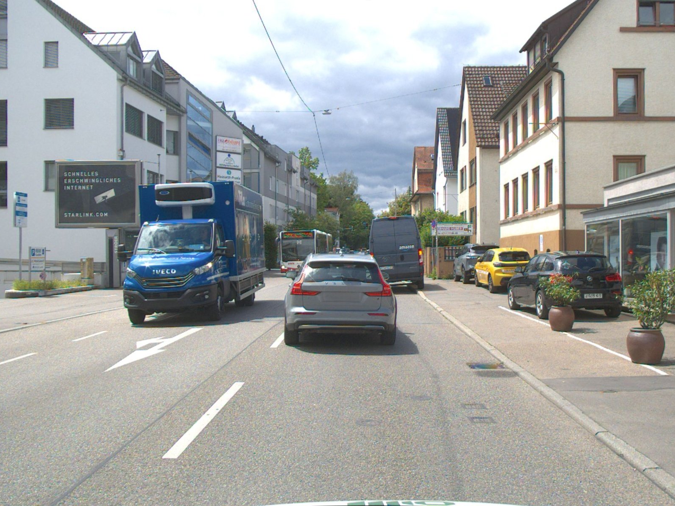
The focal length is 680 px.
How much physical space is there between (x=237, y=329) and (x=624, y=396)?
26.5 feet

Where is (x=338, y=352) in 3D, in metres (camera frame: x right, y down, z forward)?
(0.02, 1.49, 10.67)

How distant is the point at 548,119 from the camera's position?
24.8m

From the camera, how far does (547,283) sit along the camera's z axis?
1309 cm

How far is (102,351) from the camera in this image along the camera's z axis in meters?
10.8

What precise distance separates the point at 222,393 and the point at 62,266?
32.9 m

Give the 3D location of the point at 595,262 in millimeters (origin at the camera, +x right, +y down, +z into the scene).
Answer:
(5752, 196, 14943)

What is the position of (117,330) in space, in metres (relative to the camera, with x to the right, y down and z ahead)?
(-4.45, 1.50, 14.02)

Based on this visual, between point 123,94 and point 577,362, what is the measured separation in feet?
111

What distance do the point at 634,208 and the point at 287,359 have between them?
9.41 meters

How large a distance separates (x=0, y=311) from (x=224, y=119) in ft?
104

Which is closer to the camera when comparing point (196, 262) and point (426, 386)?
point (426, 386)

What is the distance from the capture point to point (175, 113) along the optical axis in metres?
45.4

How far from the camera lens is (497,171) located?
39.0 meters

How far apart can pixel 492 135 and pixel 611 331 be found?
2823cm

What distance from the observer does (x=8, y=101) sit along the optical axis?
37813 mm

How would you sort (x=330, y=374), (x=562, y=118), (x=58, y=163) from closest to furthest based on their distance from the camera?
(x=330, y=374)
(x=562, y=118)
(x=58, y=163)

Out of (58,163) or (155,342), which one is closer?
(155,342)

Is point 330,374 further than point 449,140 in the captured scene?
No

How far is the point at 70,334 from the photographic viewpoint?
13618mm

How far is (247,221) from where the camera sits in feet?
60.2

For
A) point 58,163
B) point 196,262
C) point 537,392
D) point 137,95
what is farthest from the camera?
point 137,95

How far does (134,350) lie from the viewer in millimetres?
10876
